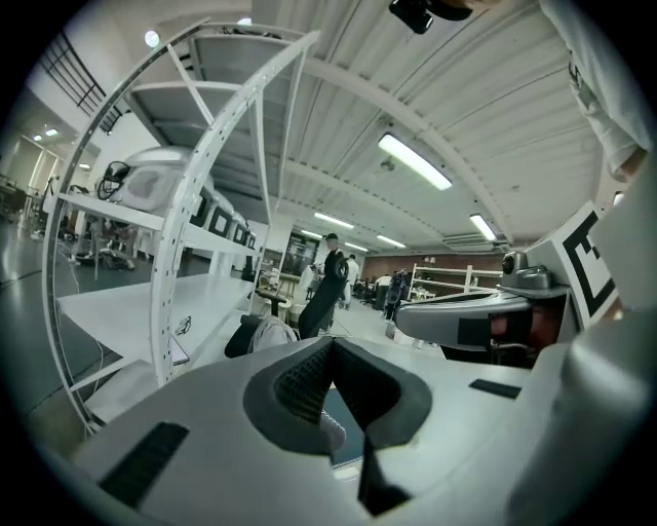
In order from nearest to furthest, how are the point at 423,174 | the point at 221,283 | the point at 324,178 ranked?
the point at 221,283
the point at 423,174
the point at 324,178

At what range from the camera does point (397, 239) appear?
4.87 meters

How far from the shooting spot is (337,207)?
4.32 metres

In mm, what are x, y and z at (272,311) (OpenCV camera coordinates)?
(-496, 436, 1250)

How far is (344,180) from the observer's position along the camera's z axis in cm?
301.4

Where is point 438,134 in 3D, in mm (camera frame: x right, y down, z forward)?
(1295, -1521, 1312)

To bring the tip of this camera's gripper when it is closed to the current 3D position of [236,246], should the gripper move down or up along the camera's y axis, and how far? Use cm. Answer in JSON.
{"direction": "up", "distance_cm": 12.4}

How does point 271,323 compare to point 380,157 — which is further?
point 380,157

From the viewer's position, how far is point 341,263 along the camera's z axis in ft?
3.29

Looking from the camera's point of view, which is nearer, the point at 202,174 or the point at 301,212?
the point at 202,174

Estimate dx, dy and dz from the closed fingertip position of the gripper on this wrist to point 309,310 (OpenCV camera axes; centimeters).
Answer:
(-16.5, 32.1, 102.0)

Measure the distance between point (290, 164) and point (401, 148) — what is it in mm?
2101

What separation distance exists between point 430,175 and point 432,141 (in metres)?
0.45

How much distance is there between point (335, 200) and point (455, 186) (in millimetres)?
2766

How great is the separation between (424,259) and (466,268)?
1404mm

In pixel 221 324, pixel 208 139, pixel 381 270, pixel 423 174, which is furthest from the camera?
pixel 381 270

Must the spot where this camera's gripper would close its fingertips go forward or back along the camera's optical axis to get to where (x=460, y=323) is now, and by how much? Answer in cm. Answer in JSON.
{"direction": "back", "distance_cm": 3.1}

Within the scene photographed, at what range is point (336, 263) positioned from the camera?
3.204 ft

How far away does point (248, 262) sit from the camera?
10.792ft

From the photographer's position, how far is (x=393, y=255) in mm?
5235

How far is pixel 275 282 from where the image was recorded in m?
5.12

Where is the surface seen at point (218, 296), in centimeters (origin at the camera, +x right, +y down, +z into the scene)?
(-80.2, 25.3, 95.5)

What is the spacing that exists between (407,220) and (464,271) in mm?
2196

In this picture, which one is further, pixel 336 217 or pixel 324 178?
pixel 336 217

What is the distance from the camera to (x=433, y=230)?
393.0 centimetres

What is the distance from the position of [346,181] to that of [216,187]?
8.516 feet

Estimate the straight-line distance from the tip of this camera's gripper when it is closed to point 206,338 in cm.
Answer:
61.8
